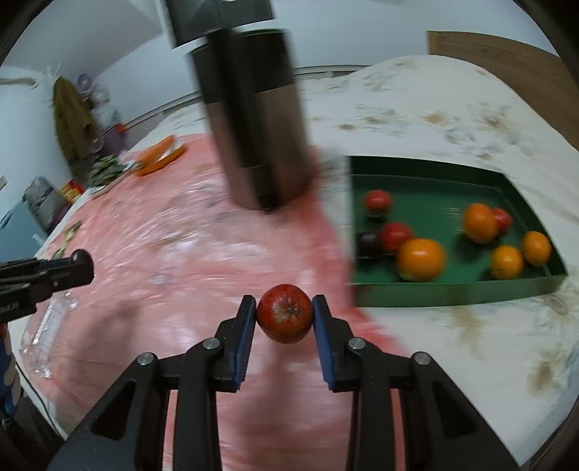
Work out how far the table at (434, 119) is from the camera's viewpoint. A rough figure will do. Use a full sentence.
The range from the camera to the table at (434, 119) is 43 centimeters.
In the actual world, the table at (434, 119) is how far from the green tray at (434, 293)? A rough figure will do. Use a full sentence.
The distance of the table at (434, 119) from the green tray at (434, 293) is about 55 centimeters.
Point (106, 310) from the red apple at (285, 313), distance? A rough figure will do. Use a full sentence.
A straight line from point (106, 310) to the red apple at (285, 313) would be 22 centimeters long.
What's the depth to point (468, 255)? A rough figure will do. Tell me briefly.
The distance between the lens and point (468, 255) is 18 centimeters.
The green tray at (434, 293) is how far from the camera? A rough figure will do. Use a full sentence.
The distance between the camera and the green tray at (434, 293) comes out to 14 centimeters.
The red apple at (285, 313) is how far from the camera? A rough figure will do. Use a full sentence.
The distance between the camera and the red apple at (285, 313) comes out to 10 centimeters.
